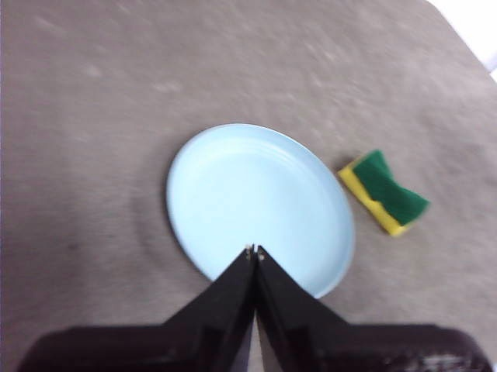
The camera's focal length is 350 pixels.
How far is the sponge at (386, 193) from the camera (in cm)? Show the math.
Real size ~ 10.2 cm
Opposite edges: (355, 160), (413, 222)
Size in pixels = sqrt((413 - 355)**2 + (222 - 160)**2) = 85 px
Distance from the camera = focal length * real size / size in pixels = 350 * 10.2 / 85 = 42.0 cm
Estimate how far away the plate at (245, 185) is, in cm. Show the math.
Real size ~ 20.0 cm
Opposite edges: (166, 191), (352, 222)
Size in pixels = sqrt((352 - 166)**2 + (222 - 191)**2) = 189 px
Distance from the camera = focal length * real size / size in pixels = 350 * 20.0 / 189 = 37.0 cm
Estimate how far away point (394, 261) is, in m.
0.42
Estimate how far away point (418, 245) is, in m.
0.46
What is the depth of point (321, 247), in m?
0.37
